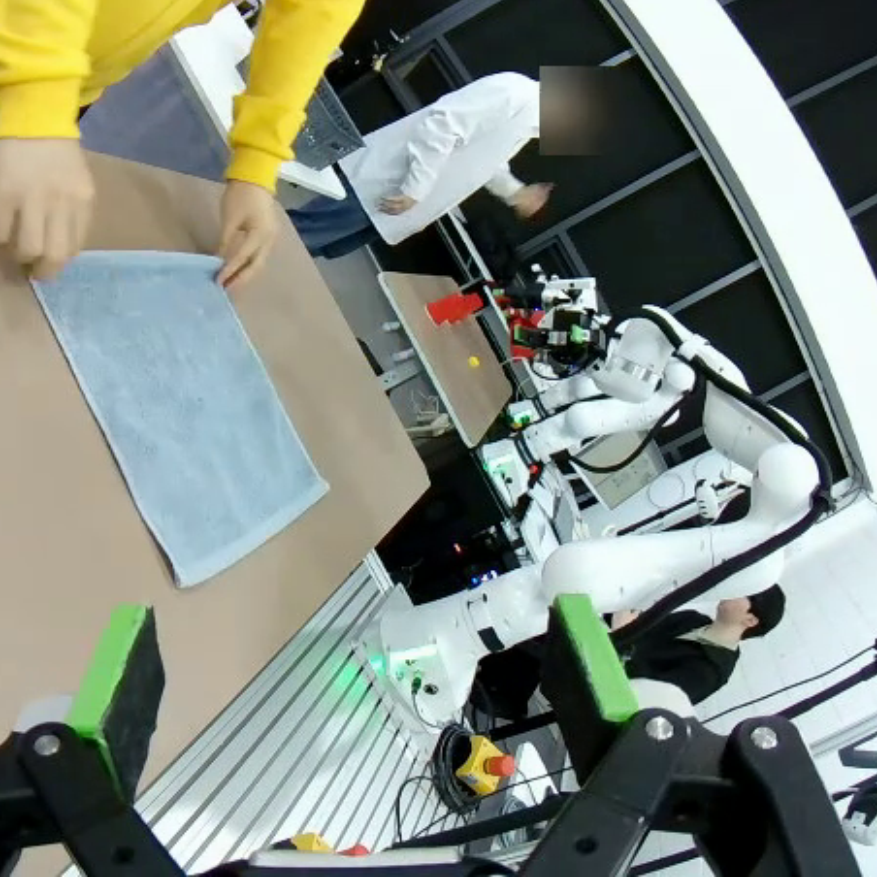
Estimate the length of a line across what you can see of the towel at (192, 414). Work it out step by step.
Physical size ≈ 33.9 cm
Endpoints: (114, 253), (256, 547)
Apparent size = √((256 − 114)² + (547 − 253)²) = 326 px
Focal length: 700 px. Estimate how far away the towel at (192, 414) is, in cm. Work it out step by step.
Distance = focal length × physical size / apparent size = 700 × 33.9 / 326 = 72.8 cm
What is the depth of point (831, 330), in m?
3.509
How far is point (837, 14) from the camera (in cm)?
295.0
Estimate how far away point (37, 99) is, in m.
0.483
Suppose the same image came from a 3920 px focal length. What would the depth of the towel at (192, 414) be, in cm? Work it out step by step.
Distance = focal length × physical size / apparent size = 3920 × 33.9 / 326 = 407.6 cm
